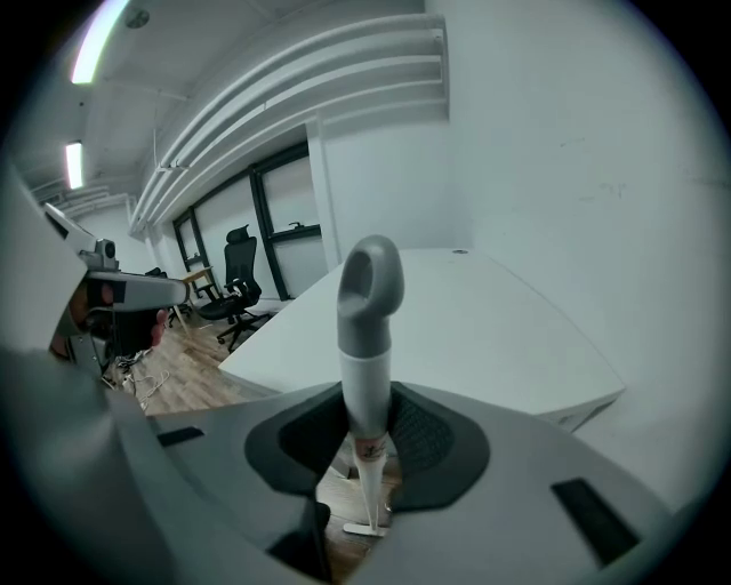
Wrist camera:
What's the camera depth reading for point (287, 275)?
=> 2.10 metres
Determine whether point (360, 230) is located at a distance greater than 3 metres from the camera.
=> no
How far away does point (517, 255) sit from the point where this was shot?
=> 0.40 metres
Point (340, 230) and point (517, 255): distance?
=> 1.27 metres
What is the direct line distance between point (254, 245) and point (287, 275)?
=> 0.61 metres
